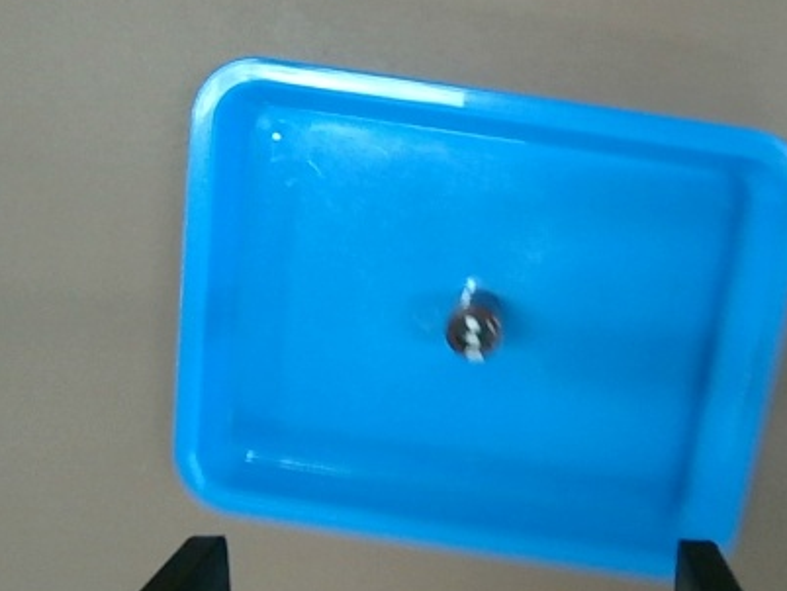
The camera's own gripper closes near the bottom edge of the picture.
> You're trying to reach the blue tray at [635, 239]. Move left or right?
Right.
> how much further forward from the jaw tips to the blue tray
Give it in mm.
280 mm.
